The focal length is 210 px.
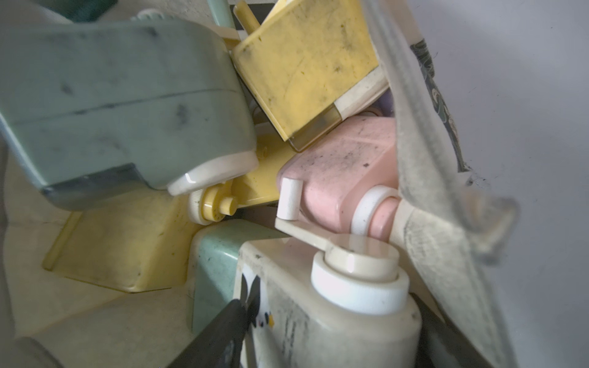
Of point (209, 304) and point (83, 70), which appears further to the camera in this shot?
point (209, 304)

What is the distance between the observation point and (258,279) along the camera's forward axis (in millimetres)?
92

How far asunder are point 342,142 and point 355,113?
0.017 meters

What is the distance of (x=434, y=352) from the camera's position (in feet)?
0.225

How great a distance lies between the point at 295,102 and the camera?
106 millimetres

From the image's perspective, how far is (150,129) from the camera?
8.4 cm

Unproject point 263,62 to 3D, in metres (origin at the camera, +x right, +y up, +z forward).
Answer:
(-0.017, 0.058, 0.102)

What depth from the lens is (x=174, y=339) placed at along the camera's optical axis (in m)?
0.145

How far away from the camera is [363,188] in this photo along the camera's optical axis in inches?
3.76

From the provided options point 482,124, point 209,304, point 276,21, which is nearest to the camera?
point 276,21

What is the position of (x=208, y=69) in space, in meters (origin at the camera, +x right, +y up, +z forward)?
(-0.041, 0.050, 0.093)

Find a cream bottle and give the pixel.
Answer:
[319, 338]

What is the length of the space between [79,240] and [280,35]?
0.165 meters

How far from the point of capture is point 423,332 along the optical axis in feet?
0.247

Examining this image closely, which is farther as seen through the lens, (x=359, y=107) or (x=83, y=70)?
(x=359, y=107)

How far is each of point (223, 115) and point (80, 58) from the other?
5.0 centimetres

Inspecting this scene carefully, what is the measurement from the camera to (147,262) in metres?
0.127
